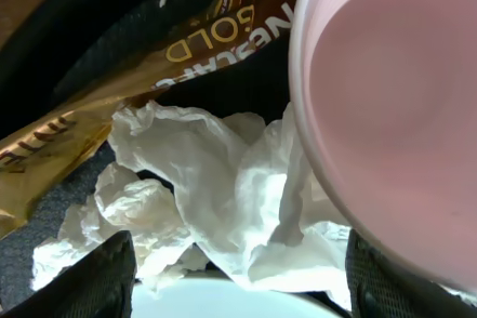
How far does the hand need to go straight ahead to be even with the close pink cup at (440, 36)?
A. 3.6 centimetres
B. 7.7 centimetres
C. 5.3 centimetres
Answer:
C
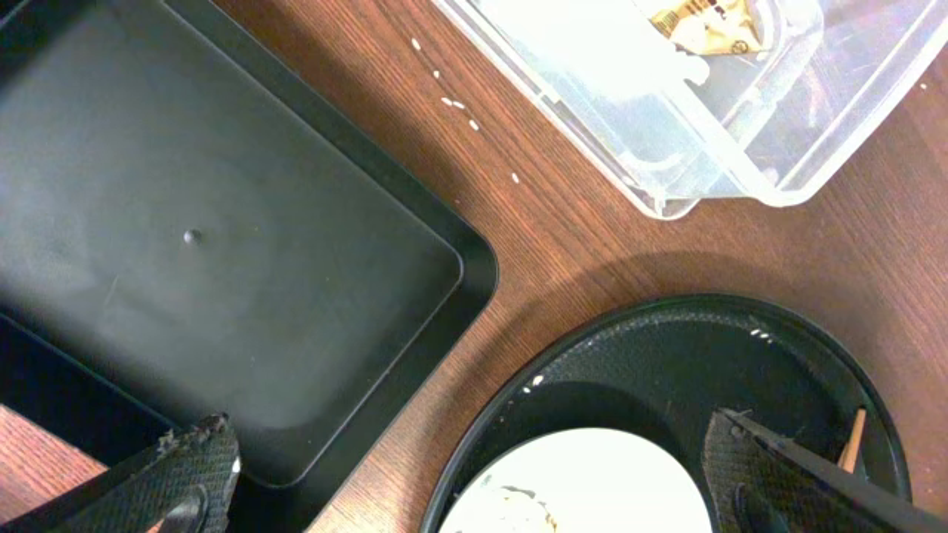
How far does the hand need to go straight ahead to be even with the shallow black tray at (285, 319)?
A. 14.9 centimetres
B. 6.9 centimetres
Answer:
A
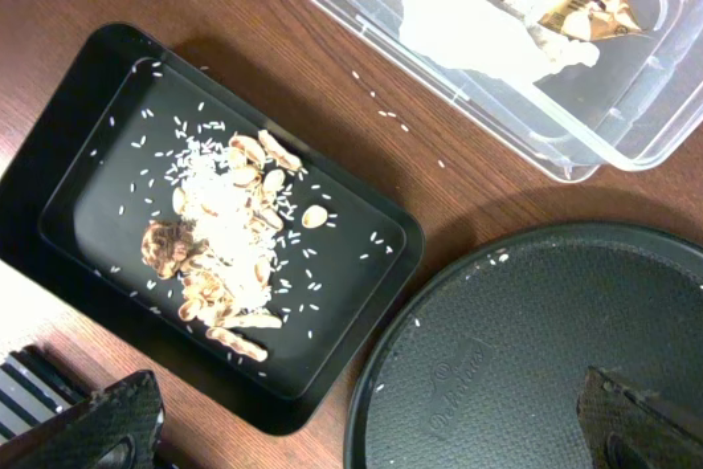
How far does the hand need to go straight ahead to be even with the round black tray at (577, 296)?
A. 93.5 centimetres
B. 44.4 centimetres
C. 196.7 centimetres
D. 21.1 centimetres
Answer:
D
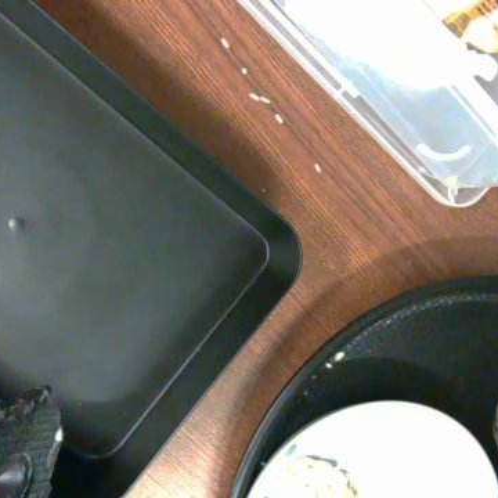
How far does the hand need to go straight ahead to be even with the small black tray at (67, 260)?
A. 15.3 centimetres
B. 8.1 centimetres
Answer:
A
